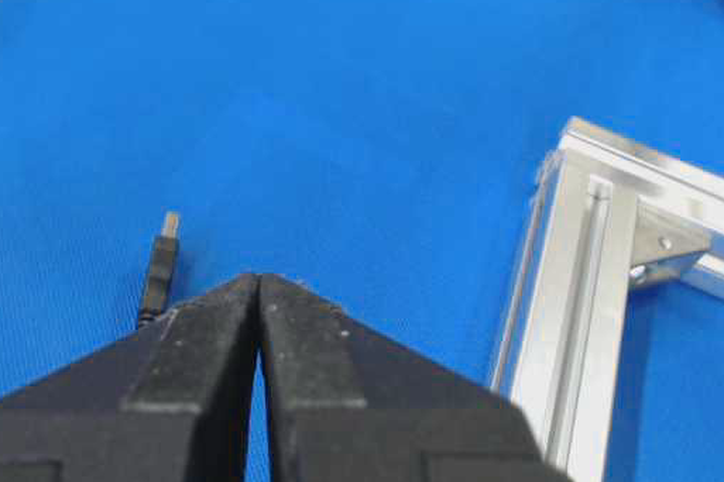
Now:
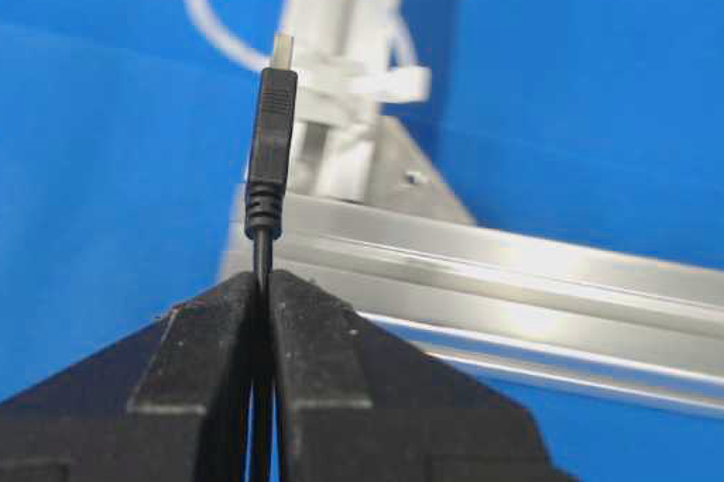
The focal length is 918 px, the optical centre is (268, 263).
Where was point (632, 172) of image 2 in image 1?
out of view
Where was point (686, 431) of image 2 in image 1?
out of view
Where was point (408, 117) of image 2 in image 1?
out of view
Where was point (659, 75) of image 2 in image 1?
out of view
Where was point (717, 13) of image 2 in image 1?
out of view
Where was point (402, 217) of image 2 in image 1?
out of view
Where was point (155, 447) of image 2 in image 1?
on the gripper
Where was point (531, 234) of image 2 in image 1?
out of view
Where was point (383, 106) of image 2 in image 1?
out of view
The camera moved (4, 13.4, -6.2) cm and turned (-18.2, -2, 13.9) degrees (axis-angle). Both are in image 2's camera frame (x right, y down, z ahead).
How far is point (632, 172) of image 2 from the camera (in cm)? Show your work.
In image 1: out of view, so can't triangulate
Depth ≈ 27.0 cm
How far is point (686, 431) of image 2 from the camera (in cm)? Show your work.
In image 1: out of view, so can't triangulate
Depth ≈ 23.8 cm
